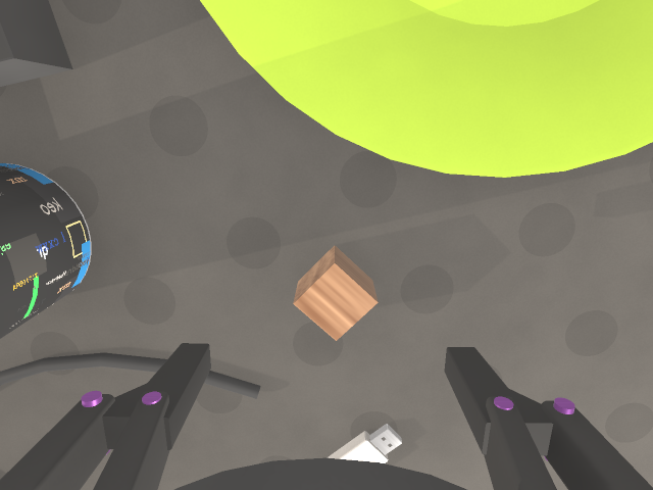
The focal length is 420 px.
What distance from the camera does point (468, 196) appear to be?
0.184 m

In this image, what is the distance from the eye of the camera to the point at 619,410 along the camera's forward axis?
21.5 centimetres

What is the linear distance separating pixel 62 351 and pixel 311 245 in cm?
13.8

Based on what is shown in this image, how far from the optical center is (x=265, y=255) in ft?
0.634

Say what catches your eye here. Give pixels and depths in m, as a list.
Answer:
- cube [335,293]: 0.171 m
- plug [369,446]: 0.215 m

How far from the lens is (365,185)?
0.600 ft

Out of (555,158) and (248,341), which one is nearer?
(555,158)

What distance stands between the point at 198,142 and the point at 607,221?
7.24 inches

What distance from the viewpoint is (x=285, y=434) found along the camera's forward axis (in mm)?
222

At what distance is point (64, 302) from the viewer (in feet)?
0.663

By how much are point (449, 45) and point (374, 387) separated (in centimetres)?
16.0

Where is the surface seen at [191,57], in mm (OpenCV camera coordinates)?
(-55, -76, 169)

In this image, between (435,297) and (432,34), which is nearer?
(432,34)

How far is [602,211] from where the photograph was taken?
185 millimetres

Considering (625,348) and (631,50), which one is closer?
(631,50)

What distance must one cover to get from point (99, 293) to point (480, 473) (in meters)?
0.220

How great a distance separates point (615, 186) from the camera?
18.1cm

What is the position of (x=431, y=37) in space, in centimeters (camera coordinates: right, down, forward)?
(4.0, -8.0, 15.9)
